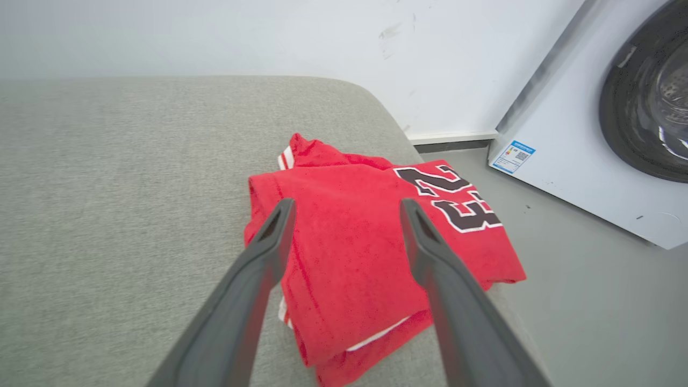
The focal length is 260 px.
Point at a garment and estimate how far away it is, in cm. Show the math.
Position in the image: (344, 188)
Opposite edges: (311, 140), (424, 329)
Apparent size = √((424 - 311)² + (329 - 140)²) = 220 px
Physical size ≈ 18.8 cm
Depth = focal length × physical size / apparent size = 260 × 18.8 / 220 = 22.2 cm
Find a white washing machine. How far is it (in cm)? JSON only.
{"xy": [618, 134], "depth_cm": 63.4}
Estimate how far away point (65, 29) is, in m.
0.393
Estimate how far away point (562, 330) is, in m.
0.592
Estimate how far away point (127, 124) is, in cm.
26.1
